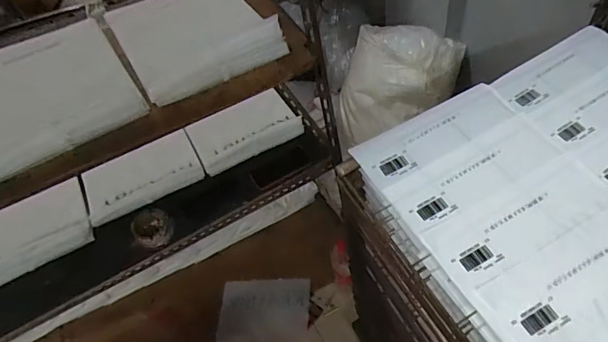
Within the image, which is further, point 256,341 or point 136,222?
point 256,341

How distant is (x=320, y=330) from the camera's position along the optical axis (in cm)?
137.4

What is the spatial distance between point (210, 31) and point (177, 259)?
2.481ft

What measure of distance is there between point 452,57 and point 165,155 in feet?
3.093

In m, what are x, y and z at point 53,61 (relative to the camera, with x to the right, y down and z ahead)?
(-0.599, -0.268, 1.157)

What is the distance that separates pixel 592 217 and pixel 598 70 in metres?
0.328

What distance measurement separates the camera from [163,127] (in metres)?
0.984

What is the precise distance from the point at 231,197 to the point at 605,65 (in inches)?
37.30

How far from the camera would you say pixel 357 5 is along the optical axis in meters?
1.929

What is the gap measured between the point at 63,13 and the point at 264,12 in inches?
22.13

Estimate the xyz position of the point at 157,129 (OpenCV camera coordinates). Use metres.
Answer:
(-0.306, -0.089, 0.982)

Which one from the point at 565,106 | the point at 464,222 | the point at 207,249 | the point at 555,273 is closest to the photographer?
the point at 555,273

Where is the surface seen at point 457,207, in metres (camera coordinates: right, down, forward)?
(0.237, 0.055, 0.633)

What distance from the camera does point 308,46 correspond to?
3.264ft

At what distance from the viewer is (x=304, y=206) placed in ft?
5.385

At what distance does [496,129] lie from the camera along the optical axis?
70.8 centimetres

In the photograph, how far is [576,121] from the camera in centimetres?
69.1

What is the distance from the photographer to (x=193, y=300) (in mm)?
1497

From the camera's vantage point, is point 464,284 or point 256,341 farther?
point 256,341

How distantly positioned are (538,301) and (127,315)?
1.295 m

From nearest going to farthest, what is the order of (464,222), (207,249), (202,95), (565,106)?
(464,222), (565,106), (202,95), (207,249)

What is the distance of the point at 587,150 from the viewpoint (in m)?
0.651
